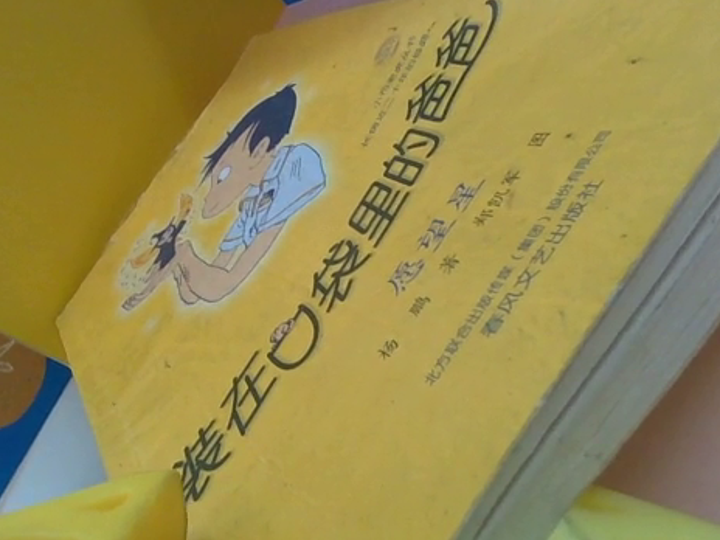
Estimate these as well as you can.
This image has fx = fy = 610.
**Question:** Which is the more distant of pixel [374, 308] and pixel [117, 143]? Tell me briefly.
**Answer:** Out of pixel [374, 308] and pixel [117, 143], the one further from the camera is pixel [117, 143].

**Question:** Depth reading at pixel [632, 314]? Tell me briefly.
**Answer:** Seen from the camera, pixel [632, 314] lies at a depth of 7.5 cm.

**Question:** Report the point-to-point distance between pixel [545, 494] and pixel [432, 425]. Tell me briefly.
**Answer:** A straight line from pixel [545, 494] to pixel [432, 425] would be 1.6 cm long.

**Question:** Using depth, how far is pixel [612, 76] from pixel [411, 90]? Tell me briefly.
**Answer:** In the real scene, pixel [612, 76] and pixel [411, 90] are separated by 4.9 cm, point to point.

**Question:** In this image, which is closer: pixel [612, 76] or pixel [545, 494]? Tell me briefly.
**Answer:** Comparing pixel [612, 76] and pixel [545, 494], the smaller distance from the camera belongs to pixel [545, 494].

